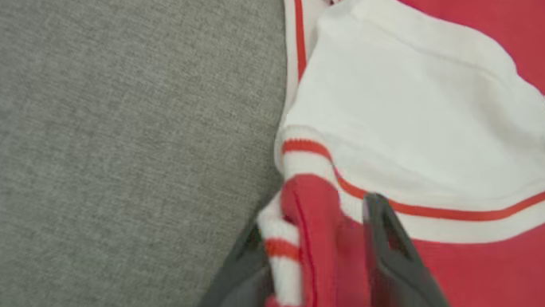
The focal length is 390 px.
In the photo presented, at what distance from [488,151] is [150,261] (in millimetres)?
144

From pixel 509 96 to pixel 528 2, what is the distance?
0.329 ft

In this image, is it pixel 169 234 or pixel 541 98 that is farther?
pixel 541 98

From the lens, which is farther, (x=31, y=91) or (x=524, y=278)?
(x=524, y=278)

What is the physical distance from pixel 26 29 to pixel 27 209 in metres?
0.057

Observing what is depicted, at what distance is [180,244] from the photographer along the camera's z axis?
0.119 metres

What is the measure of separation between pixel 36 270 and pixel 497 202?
0.165 metres

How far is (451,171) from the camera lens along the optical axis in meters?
0.154

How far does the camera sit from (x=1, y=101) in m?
0.118

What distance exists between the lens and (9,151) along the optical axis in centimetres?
11.4

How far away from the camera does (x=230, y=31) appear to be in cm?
15.3

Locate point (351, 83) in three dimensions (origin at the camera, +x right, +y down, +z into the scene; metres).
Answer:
(0.032, -0.028, 0.155)

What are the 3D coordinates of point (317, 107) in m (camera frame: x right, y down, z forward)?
(0.017, -0.017, 0.144)

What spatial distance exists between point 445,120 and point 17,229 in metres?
0.158

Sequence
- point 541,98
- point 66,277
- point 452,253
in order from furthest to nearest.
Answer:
point 541,98, point 452,253, point 66,277

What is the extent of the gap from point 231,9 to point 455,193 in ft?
0.377

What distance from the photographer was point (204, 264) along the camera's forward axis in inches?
4.69

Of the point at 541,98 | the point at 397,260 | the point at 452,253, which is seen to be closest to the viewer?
the point at 397,260

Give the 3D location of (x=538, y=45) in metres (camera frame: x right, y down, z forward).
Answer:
(0.155, -0.064, 0.215)

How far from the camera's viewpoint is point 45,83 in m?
0.124

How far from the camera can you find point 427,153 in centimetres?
15.4

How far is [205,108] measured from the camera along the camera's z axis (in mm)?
137
